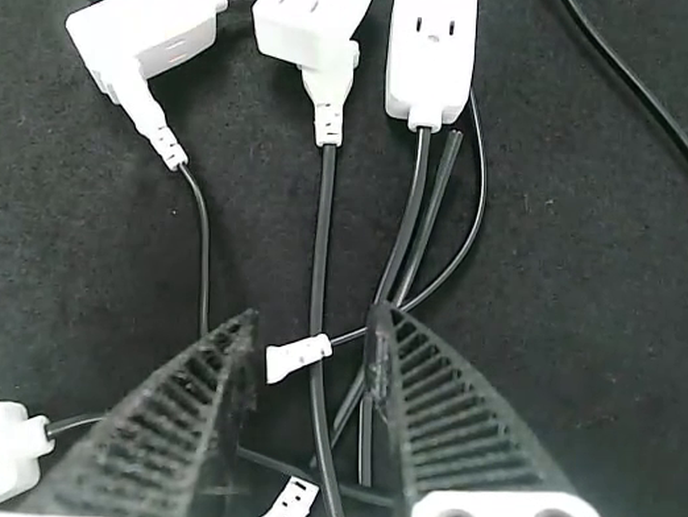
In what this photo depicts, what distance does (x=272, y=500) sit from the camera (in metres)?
0.19

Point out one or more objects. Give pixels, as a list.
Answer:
- black cords (320, 273)

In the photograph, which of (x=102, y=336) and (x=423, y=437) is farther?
(x=102, y=336)

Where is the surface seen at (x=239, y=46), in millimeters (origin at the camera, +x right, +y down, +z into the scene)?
(-40, -82, 229)

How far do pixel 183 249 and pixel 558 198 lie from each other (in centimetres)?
13.7

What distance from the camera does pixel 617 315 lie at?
0.21 m

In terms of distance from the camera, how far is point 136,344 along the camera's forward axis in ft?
0.66

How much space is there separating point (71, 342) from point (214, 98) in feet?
0.33

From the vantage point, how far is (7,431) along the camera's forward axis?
0.17 meters

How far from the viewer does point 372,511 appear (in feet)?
0.63

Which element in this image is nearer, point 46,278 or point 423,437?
point 423,437

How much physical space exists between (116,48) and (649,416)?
0.710ft

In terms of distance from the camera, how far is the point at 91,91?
0.22 meters

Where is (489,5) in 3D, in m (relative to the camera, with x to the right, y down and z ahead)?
(0.058, -0.101, 0.242)

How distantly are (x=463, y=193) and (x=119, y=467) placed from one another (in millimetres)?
163

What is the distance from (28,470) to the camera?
17.7 cm

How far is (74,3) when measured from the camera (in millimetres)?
228
